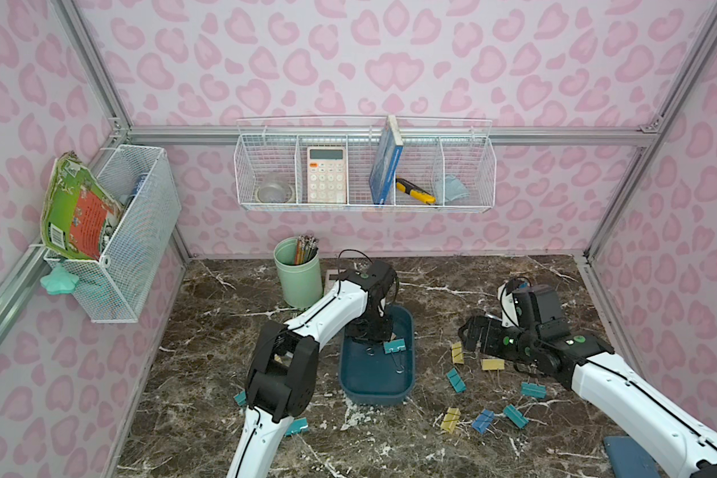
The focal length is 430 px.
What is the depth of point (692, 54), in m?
0.848
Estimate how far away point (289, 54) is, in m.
0.862
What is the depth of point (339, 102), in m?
0.938
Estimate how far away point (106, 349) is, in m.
0.929
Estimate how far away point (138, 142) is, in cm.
96.8
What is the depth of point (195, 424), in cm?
92.1
